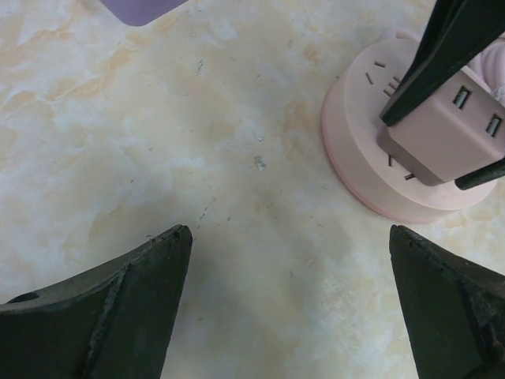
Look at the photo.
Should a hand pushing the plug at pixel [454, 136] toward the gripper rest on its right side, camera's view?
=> yes
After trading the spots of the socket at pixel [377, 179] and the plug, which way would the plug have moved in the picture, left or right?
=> left
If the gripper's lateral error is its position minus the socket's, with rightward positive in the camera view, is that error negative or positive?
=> negative
